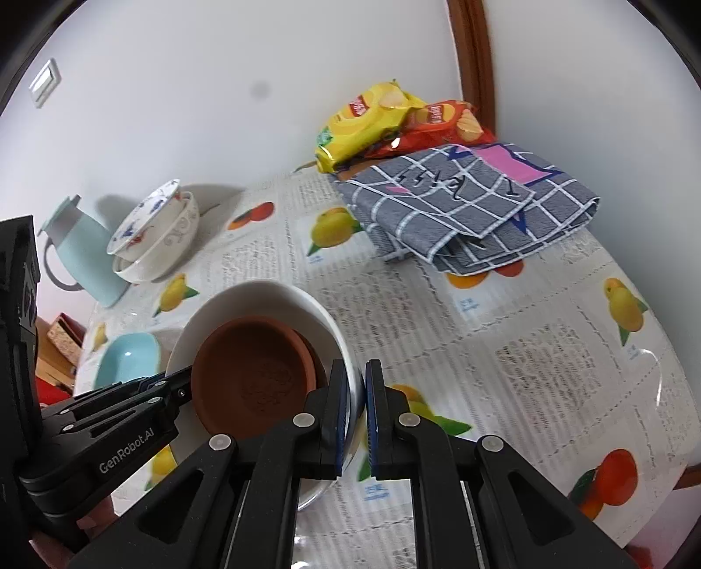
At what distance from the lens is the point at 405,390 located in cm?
19.6

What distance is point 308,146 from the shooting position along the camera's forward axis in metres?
0.455

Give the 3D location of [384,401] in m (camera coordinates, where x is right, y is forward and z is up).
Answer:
(0.010, 0.090, -0.036)

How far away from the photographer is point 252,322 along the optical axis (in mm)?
135

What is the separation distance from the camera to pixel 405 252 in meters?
0.251

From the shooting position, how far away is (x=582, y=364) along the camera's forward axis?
0.157 m

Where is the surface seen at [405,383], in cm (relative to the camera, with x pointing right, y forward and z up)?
(3.8, 19.9, -6.5)

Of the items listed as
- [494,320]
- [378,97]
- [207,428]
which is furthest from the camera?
[378,97]

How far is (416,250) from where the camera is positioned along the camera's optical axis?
0.663 ft

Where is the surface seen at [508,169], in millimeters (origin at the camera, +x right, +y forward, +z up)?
(185, 261, 156)

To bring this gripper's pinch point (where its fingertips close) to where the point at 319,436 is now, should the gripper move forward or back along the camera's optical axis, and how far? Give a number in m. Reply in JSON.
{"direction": "back", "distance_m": 0.053}

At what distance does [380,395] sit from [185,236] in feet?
1.299

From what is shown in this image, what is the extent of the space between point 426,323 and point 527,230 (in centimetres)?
14.5

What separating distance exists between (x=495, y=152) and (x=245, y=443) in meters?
0.380

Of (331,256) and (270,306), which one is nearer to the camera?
(270,306)

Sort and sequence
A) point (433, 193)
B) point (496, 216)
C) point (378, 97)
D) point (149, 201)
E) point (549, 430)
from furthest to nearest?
point (149, 201) → point (378, 97) → point (433, 193) → point (496, 216) → point (549, 430)

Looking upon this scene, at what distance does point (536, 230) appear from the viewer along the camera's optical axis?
8.87 inches

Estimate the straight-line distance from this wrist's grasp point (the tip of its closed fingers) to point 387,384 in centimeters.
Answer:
8.2

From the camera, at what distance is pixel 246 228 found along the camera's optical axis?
0.372m

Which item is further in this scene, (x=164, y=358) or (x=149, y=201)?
(x=149, y=201)

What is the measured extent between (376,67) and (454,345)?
1.633ft

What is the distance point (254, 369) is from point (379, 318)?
4.85 inches

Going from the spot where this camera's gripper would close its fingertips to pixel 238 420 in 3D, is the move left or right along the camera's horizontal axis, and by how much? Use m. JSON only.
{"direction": "left", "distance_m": 0.066}

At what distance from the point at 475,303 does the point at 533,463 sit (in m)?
0.144

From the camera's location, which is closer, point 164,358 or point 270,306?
point 270,306

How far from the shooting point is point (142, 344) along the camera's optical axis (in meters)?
0.255

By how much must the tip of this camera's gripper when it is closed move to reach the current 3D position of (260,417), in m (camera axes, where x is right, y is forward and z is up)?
(-0.054, 0.005, -0.030)
